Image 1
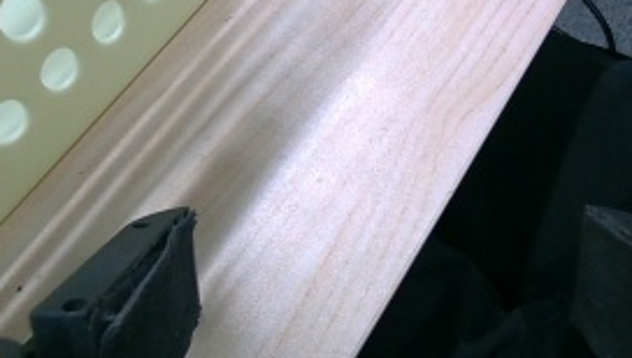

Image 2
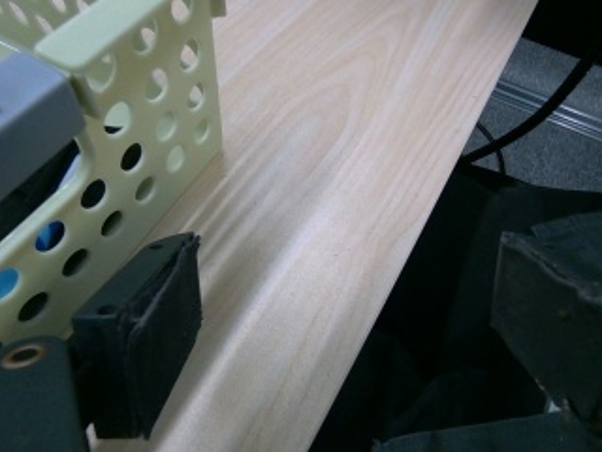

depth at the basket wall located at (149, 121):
11.5cm
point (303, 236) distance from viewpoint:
15.1cm
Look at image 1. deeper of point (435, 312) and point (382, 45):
Point (435, 312)
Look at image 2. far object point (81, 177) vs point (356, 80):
Point (356, 80)
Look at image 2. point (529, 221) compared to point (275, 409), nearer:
Point (275, 409)
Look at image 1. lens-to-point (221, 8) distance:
14.6cm
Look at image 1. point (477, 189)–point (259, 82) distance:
16.6cm
